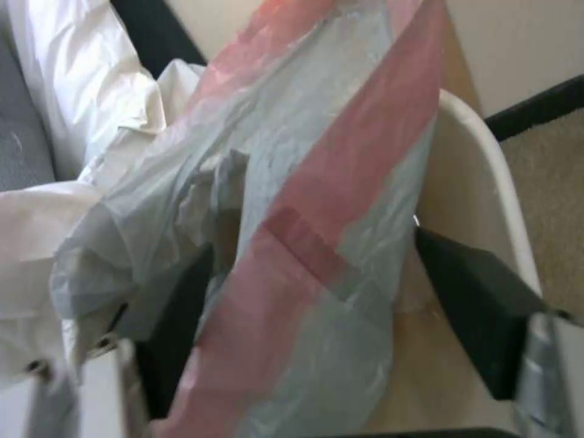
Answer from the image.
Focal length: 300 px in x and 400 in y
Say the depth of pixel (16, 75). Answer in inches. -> about 21.1 inches
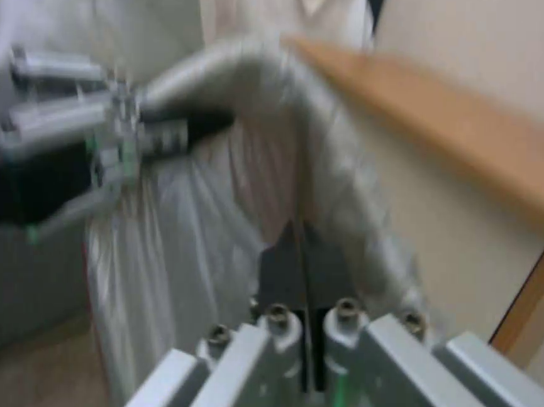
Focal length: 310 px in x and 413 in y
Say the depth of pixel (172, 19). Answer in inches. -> about 14.5 inches
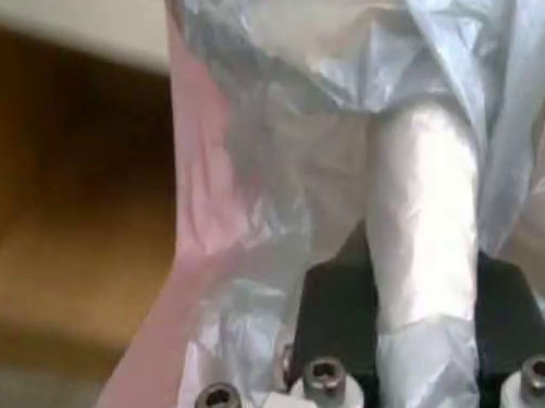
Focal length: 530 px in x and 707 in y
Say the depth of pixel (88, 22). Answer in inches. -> about 13.9 inches
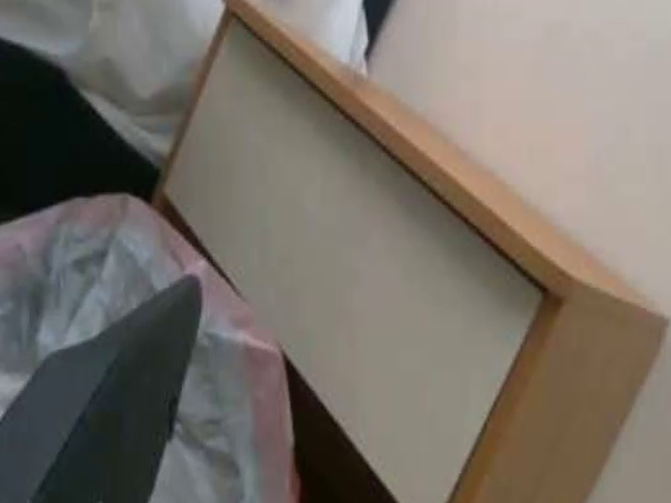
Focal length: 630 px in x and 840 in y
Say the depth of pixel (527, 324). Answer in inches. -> about 15.5 inches
